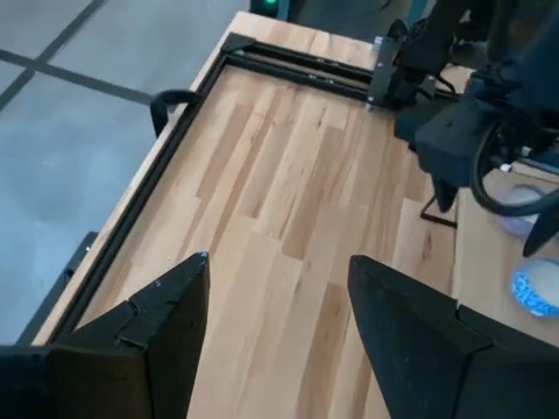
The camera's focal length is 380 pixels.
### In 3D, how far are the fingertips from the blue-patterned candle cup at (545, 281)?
The separation between the fingertips and the blue-patterned candle cup at (545, 281) measures 42.5 cm.

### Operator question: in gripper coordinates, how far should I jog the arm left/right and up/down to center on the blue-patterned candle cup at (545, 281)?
The sideways and vertical offset from the gripper's axis to the blue-patterned candle cup at (545, 281) is 30.7 cm to the right and 14.9 cm down.

